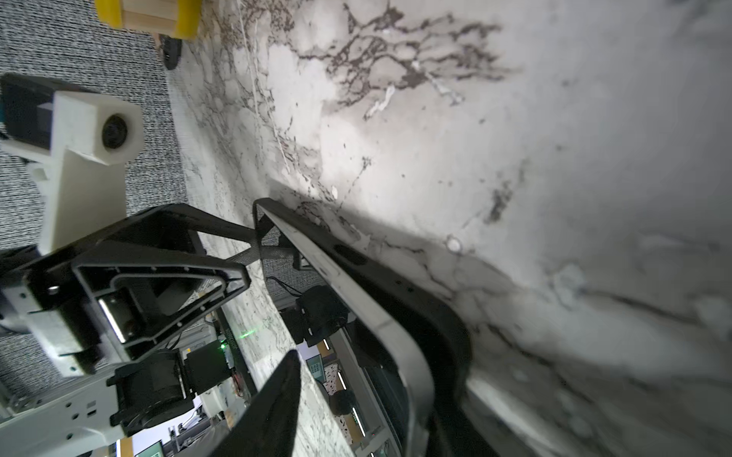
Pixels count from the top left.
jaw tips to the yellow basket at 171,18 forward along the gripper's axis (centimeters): 20.1
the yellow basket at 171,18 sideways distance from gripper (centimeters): 15.0 left
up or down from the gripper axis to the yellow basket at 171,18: up
